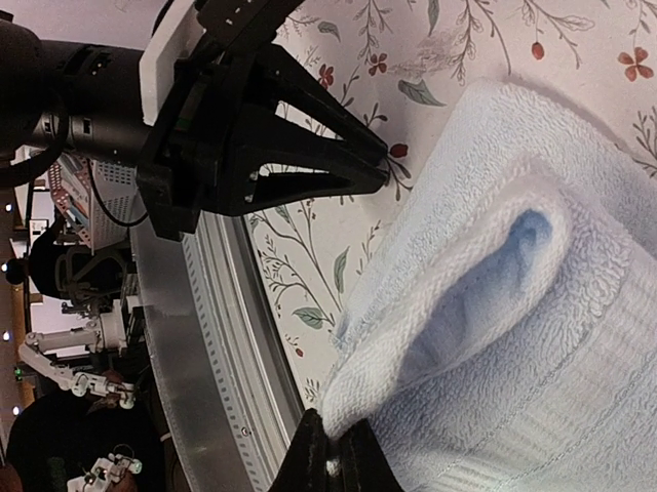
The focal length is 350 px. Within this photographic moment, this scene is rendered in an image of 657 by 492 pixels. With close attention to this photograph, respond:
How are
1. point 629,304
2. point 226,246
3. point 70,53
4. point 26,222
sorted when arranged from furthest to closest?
1. point 26,222
2. point 226,246
3. point 70,53
4. point 629,304

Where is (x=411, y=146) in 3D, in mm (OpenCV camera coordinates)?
(40, -48, 165)

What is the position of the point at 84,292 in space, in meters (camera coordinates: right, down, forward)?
(-1.717, 0.341, 2.021)

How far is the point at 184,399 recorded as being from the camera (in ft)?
1.648

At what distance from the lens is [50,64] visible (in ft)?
0.342

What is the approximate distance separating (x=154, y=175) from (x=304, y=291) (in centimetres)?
14.7

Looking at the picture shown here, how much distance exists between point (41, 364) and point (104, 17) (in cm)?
83.3

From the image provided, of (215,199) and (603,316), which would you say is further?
(215,199)

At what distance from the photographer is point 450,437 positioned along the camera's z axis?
0.105 metres

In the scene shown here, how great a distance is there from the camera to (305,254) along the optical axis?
0.763 feet

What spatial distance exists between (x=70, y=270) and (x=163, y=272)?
6.488 ft

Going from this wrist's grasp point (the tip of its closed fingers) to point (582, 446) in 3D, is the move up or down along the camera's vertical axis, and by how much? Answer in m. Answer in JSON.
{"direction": "down", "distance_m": 0.020}

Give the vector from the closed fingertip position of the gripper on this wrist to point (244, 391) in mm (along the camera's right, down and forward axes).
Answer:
(-85, 93, 224)

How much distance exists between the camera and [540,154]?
0.359 ft

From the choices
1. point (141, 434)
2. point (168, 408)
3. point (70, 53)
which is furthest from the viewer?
point (141, 434)

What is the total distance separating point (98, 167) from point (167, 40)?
720 mm

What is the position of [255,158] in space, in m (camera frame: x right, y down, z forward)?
(-0.028, -0.032, 0.128)

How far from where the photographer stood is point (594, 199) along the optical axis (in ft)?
0.316

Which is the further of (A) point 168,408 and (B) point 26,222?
(B) point 26,222

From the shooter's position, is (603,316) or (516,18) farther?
(516,18)

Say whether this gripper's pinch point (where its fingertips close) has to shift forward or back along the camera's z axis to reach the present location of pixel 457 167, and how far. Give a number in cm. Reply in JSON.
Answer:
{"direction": "forward", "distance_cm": 4.3}

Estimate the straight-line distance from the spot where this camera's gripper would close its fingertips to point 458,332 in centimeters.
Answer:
4.6

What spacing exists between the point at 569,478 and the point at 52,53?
0.277 metres

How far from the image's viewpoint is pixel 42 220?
2.565 metres

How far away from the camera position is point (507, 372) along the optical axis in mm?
103

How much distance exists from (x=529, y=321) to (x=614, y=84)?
0.307 feet

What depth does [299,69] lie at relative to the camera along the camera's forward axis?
14.2 cm
